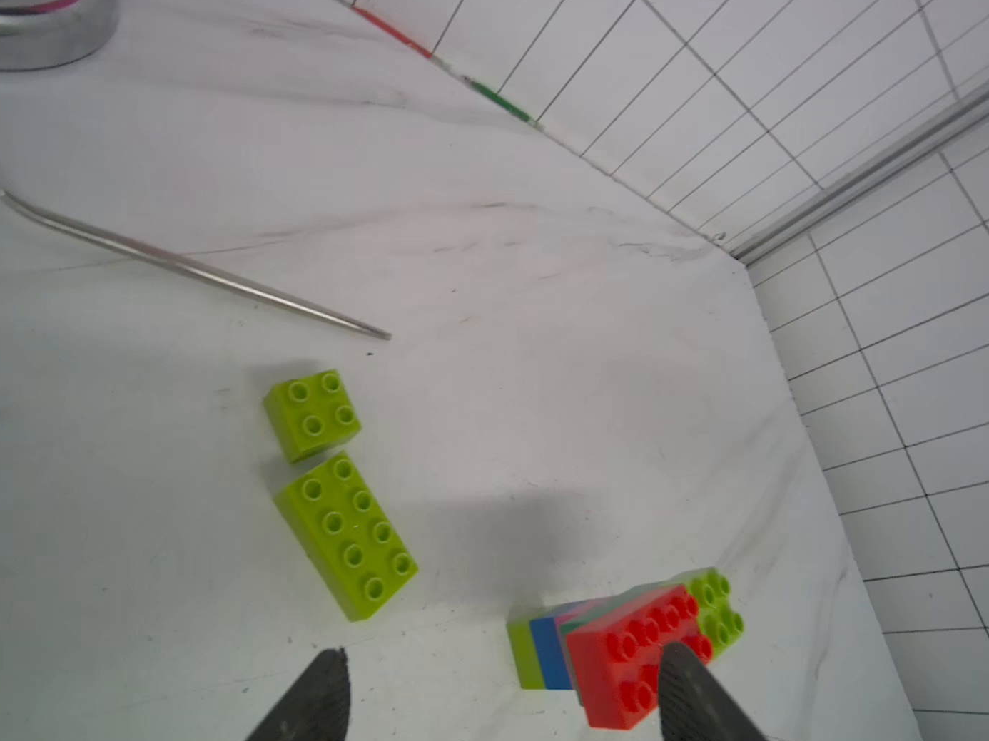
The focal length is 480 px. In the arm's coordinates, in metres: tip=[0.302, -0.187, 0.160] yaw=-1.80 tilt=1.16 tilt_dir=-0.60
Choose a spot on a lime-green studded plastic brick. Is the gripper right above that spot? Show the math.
Lime-green studded plastic brick: at (329, 507)
Going straight down, the gripper lands at: (262, 687)
Offset right in the picture ≈ 0.007 m
Offset up in the picture ≈ 0.065 m
Picture right, in the arm's axes = (cos(yaw), sin(yaw)) = (cos(-1.80), sin(-1.80)) = (-0.227, -0.974)
Picture up, in the arm's axes = (-sin(yaw), cos(yaw)) = (0.974, -0.227)
Move = offset right × picture right + offset up × picture up = 0.007 × (-0.227, -0.974) + 0.065 × (0.974, -0.227) = (0.062, -0.022) m
Goal = tip + move = (0.302, -0.187) + (0.062, -0.022) = (0.364, -0.209) m
Length of the move = √(0.062² + (-0.022)²) = 0.066 m
Lined up (within 0.02 m)? 0.066 ≥ 0.02, so no
